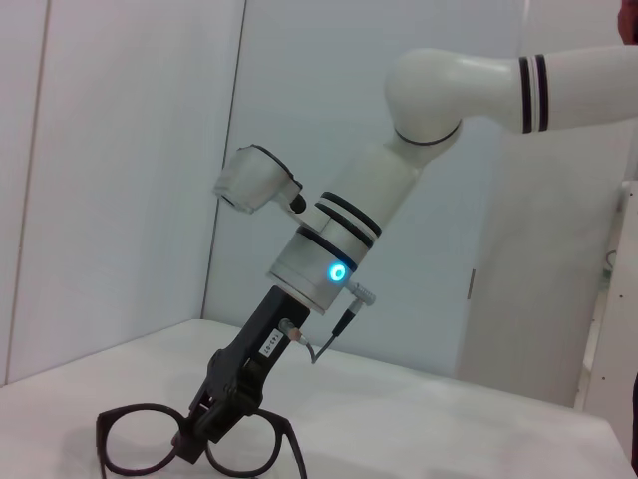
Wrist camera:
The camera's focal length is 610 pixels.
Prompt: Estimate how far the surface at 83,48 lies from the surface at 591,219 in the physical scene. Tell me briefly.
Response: Around 168.3 centimetres.

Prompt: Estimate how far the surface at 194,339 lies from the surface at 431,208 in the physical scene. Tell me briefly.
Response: Around 36.6 centimetres.

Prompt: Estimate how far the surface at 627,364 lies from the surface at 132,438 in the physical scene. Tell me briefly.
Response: Around 162.0 centimetres.

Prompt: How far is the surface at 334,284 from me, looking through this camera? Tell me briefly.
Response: It's roughly 44.7 centimetres from the lens.

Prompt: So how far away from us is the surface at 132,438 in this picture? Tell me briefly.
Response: Looks like 50.7 centimetres.

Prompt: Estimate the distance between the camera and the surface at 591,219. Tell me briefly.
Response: Its depth is about 188.0 centimetres.

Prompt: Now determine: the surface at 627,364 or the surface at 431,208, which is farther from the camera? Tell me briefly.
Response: the surface at 627,364

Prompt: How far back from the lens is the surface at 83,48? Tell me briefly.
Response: 59.2 centimetres, roughly.

